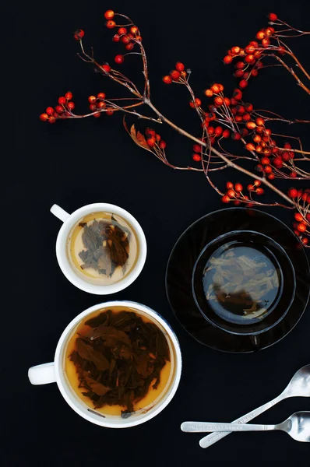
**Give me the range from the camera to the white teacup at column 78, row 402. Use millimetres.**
752 mm

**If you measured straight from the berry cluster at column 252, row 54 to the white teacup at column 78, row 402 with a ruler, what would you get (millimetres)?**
355 mm

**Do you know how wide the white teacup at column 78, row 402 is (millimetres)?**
110 mm

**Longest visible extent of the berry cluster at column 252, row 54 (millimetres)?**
66 mm

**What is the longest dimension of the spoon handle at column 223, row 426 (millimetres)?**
90 mm

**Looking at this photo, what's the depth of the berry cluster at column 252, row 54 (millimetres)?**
771 mm

